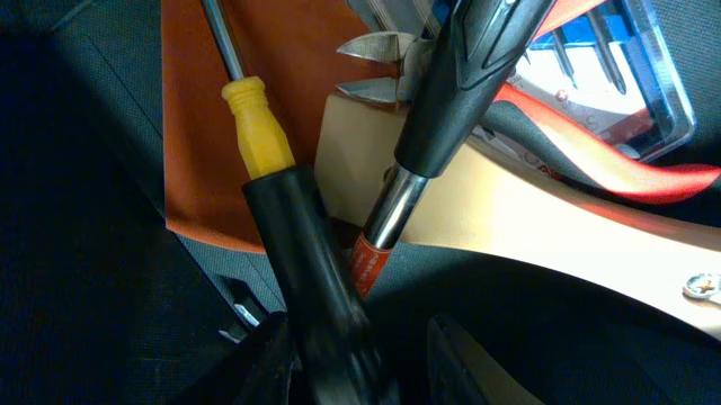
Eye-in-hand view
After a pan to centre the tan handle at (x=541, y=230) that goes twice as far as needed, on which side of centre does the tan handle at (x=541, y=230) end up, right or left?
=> left
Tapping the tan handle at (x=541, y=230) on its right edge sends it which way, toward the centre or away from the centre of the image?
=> toward the centre
